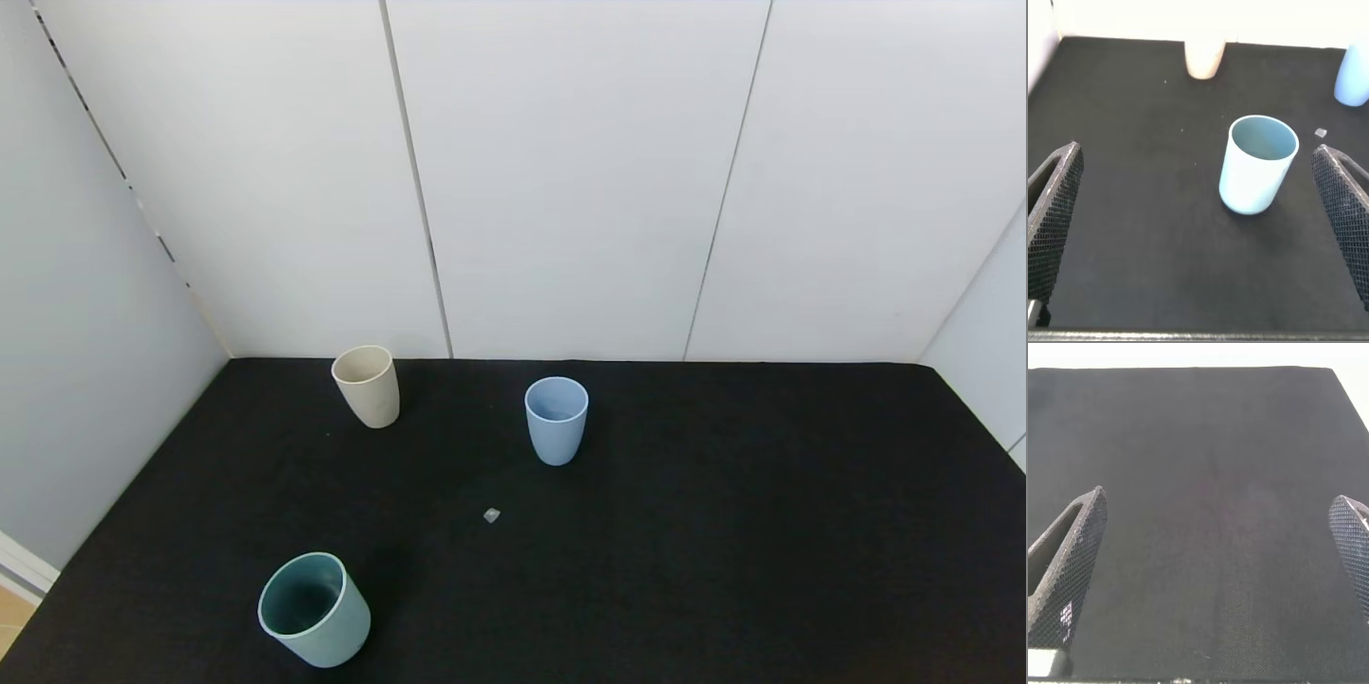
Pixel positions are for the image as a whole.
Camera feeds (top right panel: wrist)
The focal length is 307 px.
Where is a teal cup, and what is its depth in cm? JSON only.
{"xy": [1256, 163], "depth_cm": 29.4}
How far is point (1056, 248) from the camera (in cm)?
9.4
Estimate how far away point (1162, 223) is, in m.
0.356
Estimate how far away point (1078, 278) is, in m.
0.309
